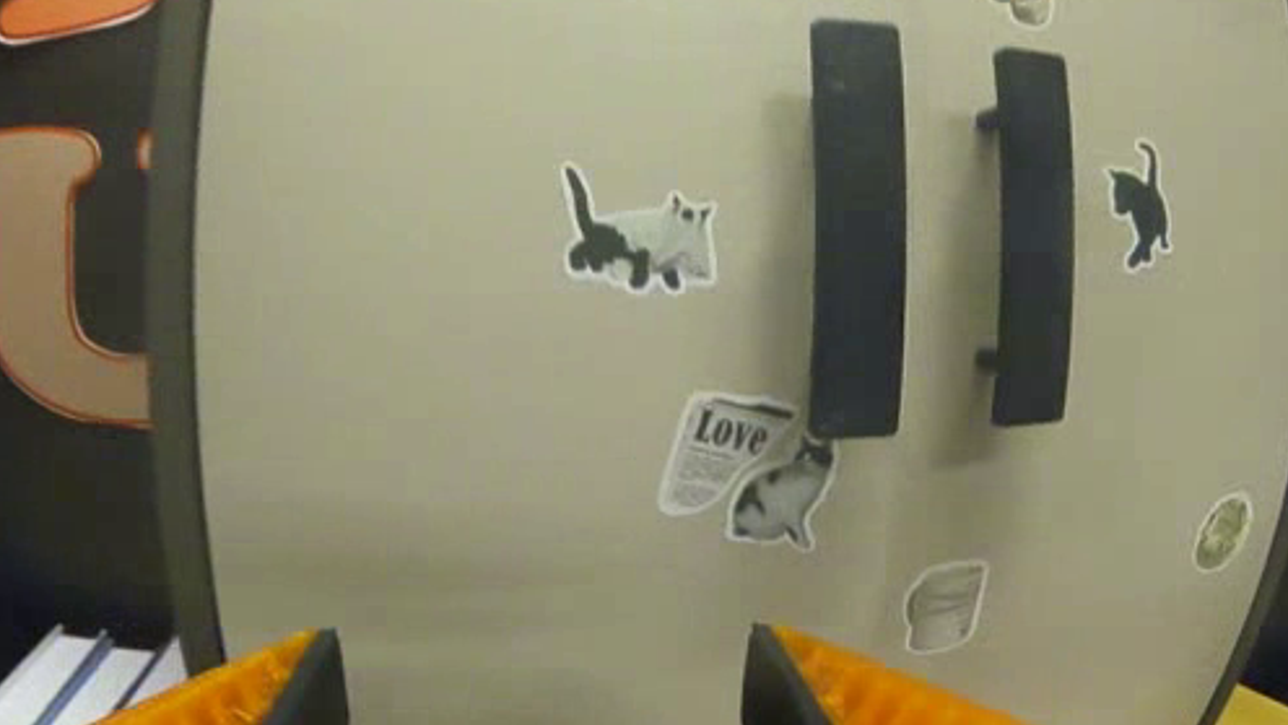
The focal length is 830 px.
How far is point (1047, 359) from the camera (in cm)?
22.8
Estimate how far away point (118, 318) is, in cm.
68.6
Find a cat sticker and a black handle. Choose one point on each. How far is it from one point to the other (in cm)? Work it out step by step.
Cat sticker: pixel (640, 248), depth: about 24.7 cm
Black handle: pixel (847, 45), depth: about 21.8 cm
Gap across the image: about 8.6 cm
Depth gap = 24.7 - 21.8 = 2.9 cm
Straight-line distance = sqrt(gap across the image^2 + depth gap^2) = sqrt(8.6^2 + 2.9^2) = 9.1 cm
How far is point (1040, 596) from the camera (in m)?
0.26
